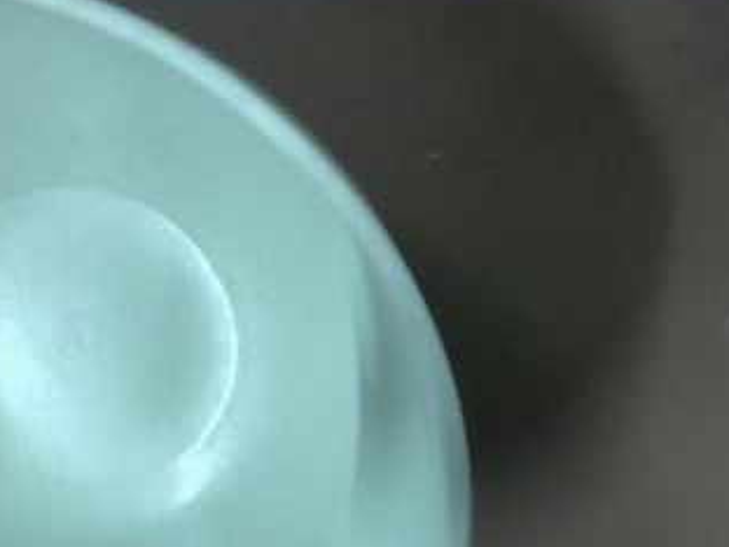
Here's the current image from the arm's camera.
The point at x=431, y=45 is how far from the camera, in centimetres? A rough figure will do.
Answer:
17 centimetres from the camera.
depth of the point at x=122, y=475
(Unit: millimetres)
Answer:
Its depth is about 193 millimetres.
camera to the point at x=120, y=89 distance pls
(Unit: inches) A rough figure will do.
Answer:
That's 6 inches.
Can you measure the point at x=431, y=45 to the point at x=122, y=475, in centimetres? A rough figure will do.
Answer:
Looks like 9 centimetres.
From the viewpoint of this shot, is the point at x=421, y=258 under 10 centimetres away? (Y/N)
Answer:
N.
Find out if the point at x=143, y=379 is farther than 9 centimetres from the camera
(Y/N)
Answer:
Y.
